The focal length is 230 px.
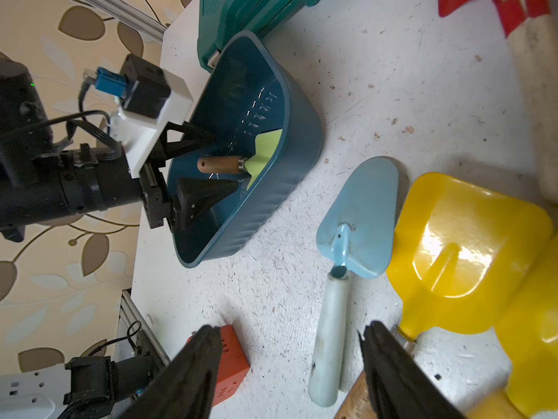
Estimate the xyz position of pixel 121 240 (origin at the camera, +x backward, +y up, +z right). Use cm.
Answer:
(-72.3, -8.6, -47.3)

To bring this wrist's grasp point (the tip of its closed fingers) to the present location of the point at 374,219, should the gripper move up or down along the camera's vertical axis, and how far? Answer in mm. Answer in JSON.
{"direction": "up", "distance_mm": 42}

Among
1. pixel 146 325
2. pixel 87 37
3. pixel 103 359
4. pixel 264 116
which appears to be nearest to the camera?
pixel 264 116

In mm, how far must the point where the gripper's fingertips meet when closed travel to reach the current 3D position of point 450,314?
113

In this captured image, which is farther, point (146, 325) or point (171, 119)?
point (146, 325)

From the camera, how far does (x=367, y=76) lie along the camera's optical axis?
202 mm

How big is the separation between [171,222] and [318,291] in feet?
0.557

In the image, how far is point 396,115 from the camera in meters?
0.182

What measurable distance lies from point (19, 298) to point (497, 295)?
907 mm

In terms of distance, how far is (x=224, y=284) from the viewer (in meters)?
0.343

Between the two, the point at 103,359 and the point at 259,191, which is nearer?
the point at 259,191

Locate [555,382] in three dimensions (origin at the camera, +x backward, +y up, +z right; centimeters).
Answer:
(-11.3, -8.0, 13.7)

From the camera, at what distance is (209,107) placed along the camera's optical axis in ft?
0.982

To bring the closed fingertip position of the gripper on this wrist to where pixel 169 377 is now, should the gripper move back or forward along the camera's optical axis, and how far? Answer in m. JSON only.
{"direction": "back", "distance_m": 0.029}

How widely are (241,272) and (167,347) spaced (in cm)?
29.0

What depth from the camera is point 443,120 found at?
0.520ft

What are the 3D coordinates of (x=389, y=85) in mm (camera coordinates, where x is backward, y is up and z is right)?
(-188, 95, 91)

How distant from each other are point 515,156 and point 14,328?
968mm

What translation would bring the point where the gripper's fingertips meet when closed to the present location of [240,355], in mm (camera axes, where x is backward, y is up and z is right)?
(-199, -119, -50)

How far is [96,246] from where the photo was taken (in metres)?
0.686

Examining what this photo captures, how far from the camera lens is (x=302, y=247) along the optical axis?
24.3 cm

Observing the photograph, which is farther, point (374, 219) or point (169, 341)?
point (169, 341)

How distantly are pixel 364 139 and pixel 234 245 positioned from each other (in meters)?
0.184

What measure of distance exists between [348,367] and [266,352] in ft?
0.343

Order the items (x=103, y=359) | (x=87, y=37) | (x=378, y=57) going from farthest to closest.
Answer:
(x=87, y=37) → (x=103, y=359) → (x=378, y=57)

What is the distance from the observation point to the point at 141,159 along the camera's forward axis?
0.706ft

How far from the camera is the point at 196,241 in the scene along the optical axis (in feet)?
1.077
